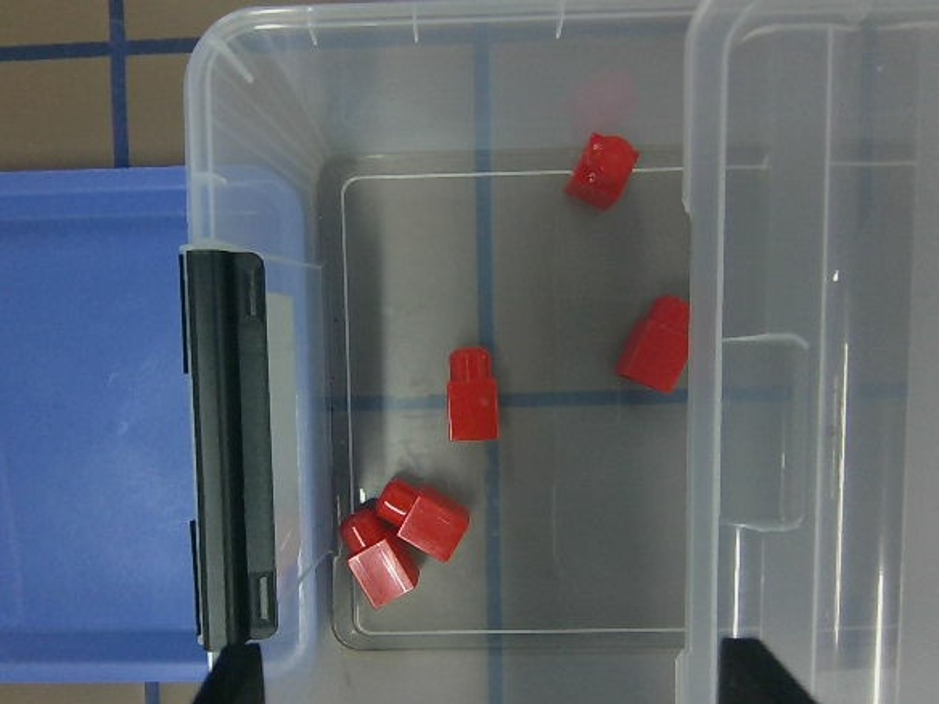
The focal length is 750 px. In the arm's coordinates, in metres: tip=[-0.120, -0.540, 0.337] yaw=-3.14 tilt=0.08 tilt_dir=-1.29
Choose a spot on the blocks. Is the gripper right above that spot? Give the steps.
Blocks: pixel (473, 394)
Where the gripper would land: (463, 457)
Gap right in the picture ≈ 0.006 m
Gap up in the picture ≈ 0.044 m
Picture right, in the arm's axes = (cos(yaw), sin(yaw)) = (cos(-3.14), sin(-3.14)) = (-1.000, -0.002)
Picture up, in the arm's axes = (-sin(yaw), cos(yaw)) = (0.002, -1.000)
Move = gap right × picture right + gap up × picture up = 0.006 × (-1.000, -0.002) + 0.044 × (0.002, -1.000) = (-0.006, -0.044) m
Goal = tip + move = (-0.120, -0.540) + (-0.006, -0.044) = (-0.126, -0.584) m
Length of the move = √((-0.006)² + (-0.044)²) = 0.044 m
Lined up (within 0.02 m)? 0.044 ≥ 0.02, so no
